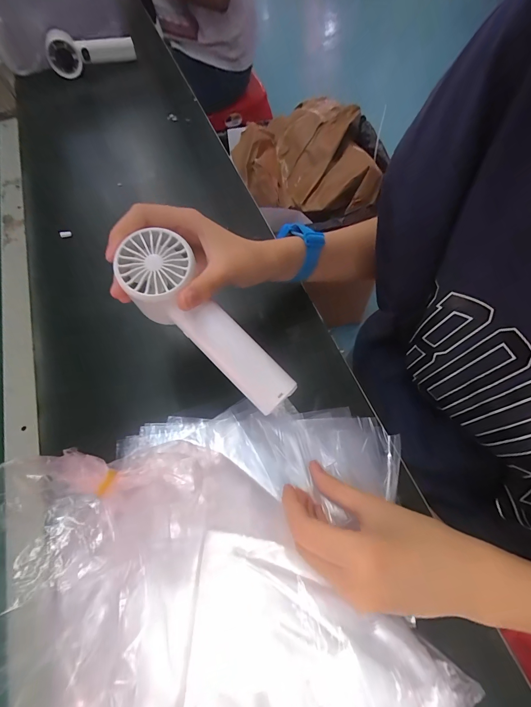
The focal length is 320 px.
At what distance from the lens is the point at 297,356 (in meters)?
0.349

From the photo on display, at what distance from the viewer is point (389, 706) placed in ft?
0.656

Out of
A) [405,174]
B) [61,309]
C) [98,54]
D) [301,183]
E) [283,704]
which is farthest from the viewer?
[301,183]

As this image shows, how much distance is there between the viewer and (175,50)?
0.803m

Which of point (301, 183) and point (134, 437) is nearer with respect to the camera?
point (134, 437)

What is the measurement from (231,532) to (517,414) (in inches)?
8.87

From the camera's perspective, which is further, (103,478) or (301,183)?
(301,183)

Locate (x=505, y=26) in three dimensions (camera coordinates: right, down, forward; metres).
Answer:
(0.130, -0.178, 0.173)

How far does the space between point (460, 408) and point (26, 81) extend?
2.750ft

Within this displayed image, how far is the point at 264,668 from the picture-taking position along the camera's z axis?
20.8 centimetres

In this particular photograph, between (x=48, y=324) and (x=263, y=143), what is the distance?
677mm

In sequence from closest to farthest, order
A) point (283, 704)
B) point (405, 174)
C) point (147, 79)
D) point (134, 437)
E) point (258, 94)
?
point (283, 704)
point (405, 174)
point (134, 437)
point (147, 79)
point (258, 94)

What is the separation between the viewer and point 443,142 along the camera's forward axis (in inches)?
8.67

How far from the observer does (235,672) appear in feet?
0.677

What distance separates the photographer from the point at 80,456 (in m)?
0.242

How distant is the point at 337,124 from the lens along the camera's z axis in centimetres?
77.2

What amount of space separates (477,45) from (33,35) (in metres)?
0.790

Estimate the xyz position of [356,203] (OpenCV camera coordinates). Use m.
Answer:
(0.218, -0.361, 0.766)

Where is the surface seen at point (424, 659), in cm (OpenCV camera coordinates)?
(10.9, 21.0, 21.9)

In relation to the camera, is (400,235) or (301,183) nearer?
(400,235)

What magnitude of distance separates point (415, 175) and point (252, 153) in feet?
2.072

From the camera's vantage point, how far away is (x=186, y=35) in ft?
2.733

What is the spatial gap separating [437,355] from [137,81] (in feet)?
2.532
